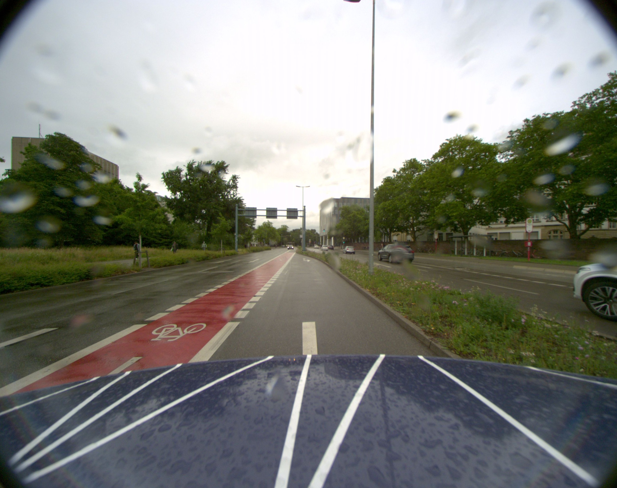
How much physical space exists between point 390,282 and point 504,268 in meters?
14.4

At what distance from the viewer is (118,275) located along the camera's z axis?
11768 millimetres

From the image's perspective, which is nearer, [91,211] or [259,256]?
[91,211]

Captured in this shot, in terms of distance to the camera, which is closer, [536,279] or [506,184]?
[536,279]

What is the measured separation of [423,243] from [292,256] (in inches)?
1070

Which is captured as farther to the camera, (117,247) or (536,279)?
(117,247)

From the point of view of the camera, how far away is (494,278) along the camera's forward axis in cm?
1127

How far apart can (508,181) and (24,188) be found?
44413mm

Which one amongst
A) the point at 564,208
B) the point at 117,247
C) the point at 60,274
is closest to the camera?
the point at 60,274

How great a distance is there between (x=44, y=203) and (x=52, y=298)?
15.8m

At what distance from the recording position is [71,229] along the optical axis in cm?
1891

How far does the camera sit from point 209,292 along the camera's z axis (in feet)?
25.9

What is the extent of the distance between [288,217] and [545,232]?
55.6 m

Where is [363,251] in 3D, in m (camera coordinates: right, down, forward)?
(13.07, 1.21, 52.32)

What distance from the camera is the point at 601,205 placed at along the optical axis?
1812cm

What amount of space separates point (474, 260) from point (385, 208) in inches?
750

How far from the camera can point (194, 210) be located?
138 ft

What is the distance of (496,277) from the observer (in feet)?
37.9

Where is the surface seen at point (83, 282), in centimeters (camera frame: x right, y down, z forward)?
(-1013, 160, 972)

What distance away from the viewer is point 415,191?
37167 mm

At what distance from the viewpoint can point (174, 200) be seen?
3821 centimetres

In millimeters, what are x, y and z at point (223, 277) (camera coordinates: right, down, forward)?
(-4584, 1666, 11480)

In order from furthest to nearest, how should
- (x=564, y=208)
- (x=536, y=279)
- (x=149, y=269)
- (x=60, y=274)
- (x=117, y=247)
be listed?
(x=117, y=247) > (x=564, y=208) > (x=149, y=269) > (x=536, y=279) > (x=60, y=274)
